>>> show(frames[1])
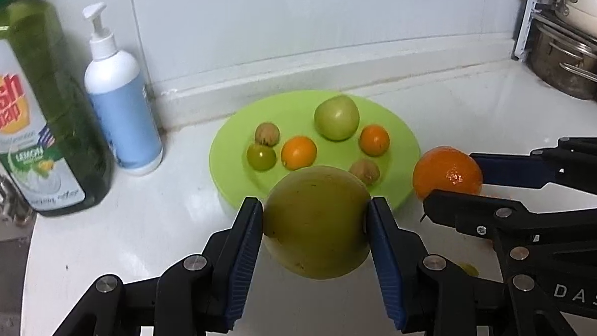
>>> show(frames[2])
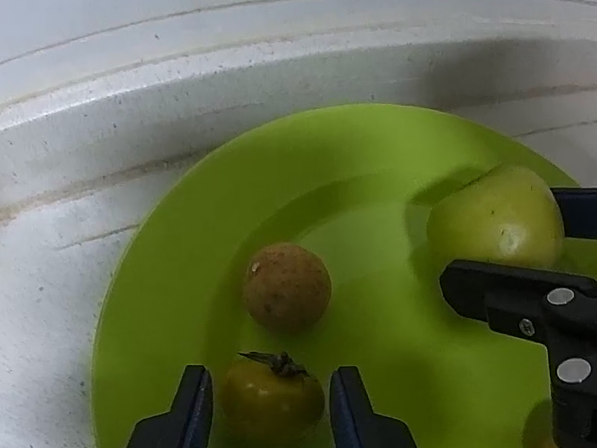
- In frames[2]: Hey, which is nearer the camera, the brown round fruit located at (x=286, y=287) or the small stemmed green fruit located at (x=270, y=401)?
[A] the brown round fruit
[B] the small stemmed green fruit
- [B] the small stemmed green fruit
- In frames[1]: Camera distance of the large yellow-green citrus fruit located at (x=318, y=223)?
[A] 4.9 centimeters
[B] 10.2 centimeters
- [B] 10.2 centimeters
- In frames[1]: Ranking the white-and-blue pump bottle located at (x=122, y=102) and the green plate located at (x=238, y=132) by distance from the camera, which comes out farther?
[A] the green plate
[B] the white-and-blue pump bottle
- [A] the green plate
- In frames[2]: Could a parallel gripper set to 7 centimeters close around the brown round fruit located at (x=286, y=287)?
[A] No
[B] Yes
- [B] Yes
